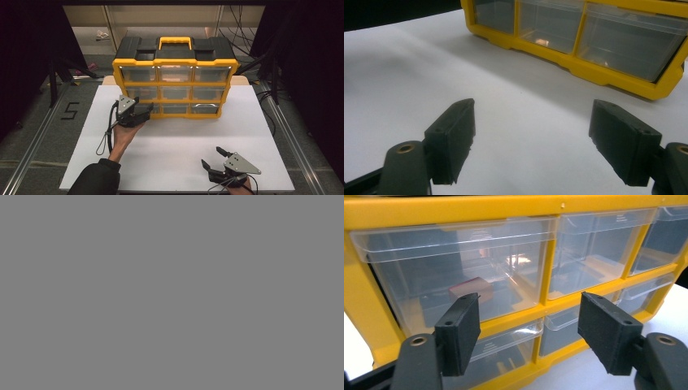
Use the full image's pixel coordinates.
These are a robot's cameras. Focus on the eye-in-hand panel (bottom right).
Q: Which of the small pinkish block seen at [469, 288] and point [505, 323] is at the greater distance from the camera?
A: Point [505, 323]
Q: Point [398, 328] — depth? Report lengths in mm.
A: 115 mm
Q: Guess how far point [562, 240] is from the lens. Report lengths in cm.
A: 14.2 cm
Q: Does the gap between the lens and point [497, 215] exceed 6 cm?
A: Yes
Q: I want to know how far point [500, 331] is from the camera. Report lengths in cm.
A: 16.0 cm
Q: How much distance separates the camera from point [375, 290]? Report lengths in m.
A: 0.094 m
